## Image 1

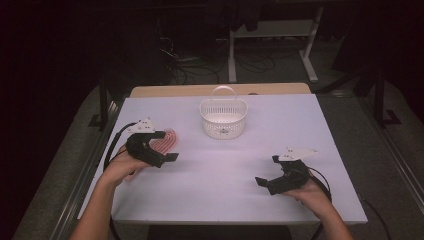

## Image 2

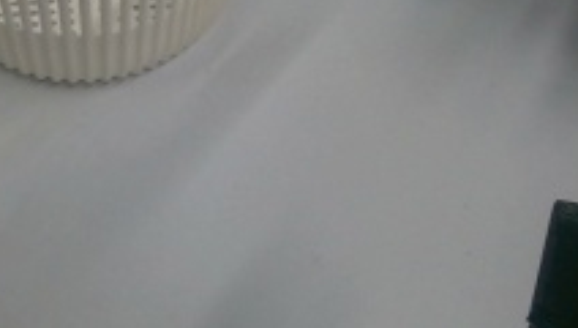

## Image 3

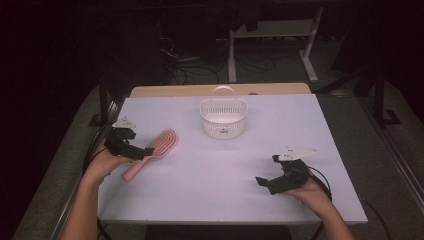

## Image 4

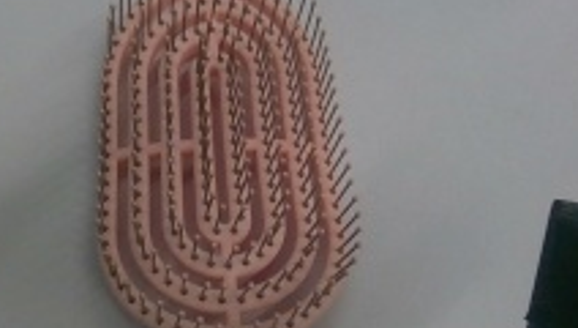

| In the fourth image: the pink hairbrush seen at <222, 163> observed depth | 17 centimeters |
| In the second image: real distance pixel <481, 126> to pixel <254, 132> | 11 centimeters |
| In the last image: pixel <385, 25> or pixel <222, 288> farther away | Pixel <385, 25> |
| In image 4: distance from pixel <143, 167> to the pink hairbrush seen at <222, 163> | 2 centimeters |
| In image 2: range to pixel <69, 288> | 19 centimeters |
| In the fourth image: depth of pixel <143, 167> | 17 centimeters |
